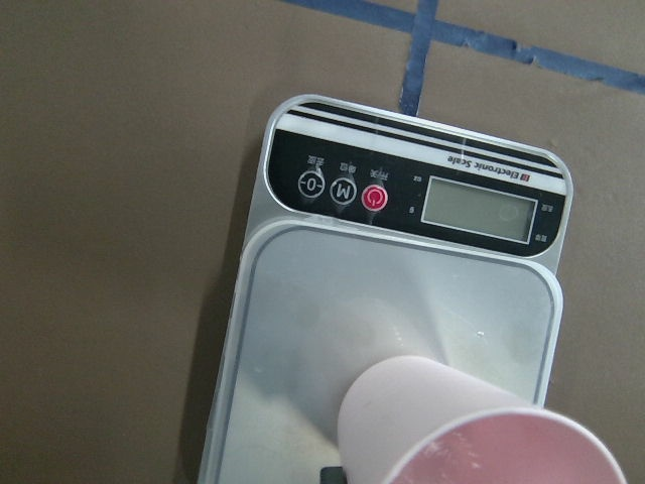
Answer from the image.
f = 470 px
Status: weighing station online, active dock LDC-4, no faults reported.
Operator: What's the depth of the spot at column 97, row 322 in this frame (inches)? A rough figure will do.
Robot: 9 inches
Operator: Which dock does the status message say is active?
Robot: The active dock is LDC-4.
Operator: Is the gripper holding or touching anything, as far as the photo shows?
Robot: Only a small dark tip shows at the bottom edge, right beside the pink cup, so it may be touching or holding the cup.
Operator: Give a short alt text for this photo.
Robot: Pink cup over an electronic scale
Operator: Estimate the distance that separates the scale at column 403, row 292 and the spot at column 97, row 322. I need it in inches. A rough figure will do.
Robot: 6 inches
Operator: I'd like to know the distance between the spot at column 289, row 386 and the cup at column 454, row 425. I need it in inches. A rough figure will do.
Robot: 3 inches
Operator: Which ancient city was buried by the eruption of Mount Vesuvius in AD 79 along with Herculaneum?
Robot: Pompeii was buried along with Herculaneum.
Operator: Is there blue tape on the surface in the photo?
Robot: Yes, strips of blue tape cross near the top of the photo.
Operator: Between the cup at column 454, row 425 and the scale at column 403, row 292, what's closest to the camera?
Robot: The cup
